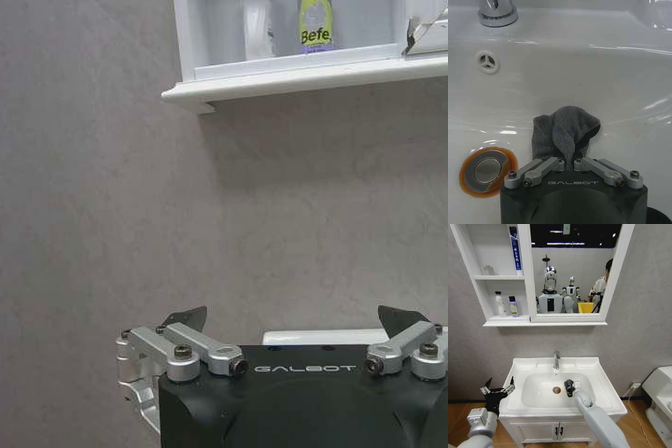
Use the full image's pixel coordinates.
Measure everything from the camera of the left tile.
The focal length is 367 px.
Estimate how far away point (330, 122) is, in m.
0.548
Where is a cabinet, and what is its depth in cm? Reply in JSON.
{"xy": [282, 80], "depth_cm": 43.9}
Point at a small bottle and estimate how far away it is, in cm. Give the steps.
Location: (313, 23)
Edges: (298, 26), (331, 25)
Apparent size = sqrt((331 - 298)**2 + (26 - 25)**2) = 33 px
Real size ~ 4.2 cm
Depth = focal length * real size / apparent size = 367 * 4.2 / 33 = 46.7 cm
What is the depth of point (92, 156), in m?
0.610
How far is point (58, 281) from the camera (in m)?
0.660
